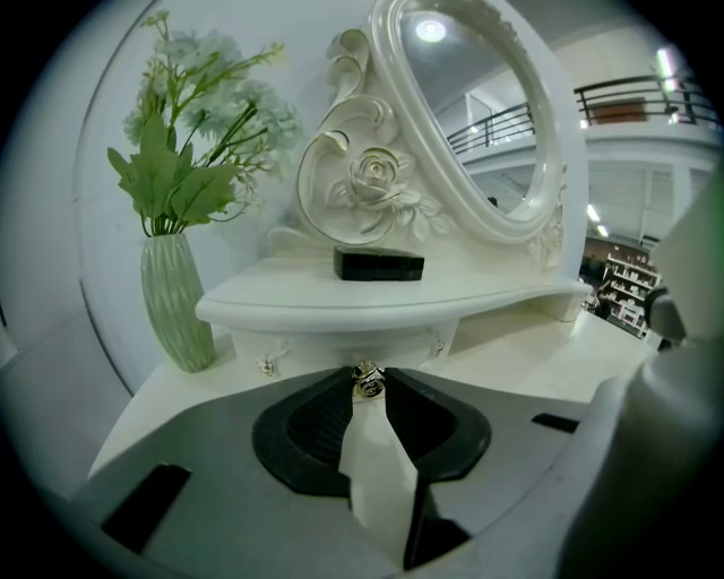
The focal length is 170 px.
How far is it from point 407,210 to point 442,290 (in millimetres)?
131

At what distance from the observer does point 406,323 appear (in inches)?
3.35

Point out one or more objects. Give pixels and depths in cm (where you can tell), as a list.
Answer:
- small metal drawer knob [368,380]: 9.9 cm
- oval mirror [476,123]

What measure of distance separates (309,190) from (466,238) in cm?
23.3

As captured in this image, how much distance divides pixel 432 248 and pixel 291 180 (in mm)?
198

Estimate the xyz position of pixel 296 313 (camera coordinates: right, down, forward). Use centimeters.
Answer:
(-3.0, 1.2, 7.2)

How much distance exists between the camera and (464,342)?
0.668 ft

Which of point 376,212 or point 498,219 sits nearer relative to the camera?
point 376,212

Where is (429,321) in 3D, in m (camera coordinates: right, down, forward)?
(0.036, 0.019, 0.090)

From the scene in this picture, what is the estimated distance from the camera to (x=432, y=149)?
16.8 cm

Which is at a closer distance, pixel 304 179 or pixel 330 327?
pixel 330 327

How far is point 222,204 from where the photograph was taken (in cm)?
11.3

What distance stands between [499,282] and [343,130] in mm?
242

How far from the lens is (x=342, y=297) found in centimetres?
8.7

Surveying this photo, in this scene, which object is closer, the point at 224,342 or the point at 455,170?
the point at 224,342

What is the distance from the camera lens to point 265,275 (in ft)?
0.387

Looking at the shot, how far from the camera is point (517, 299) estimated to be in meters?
0.132

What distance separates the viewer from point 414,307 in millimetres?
87
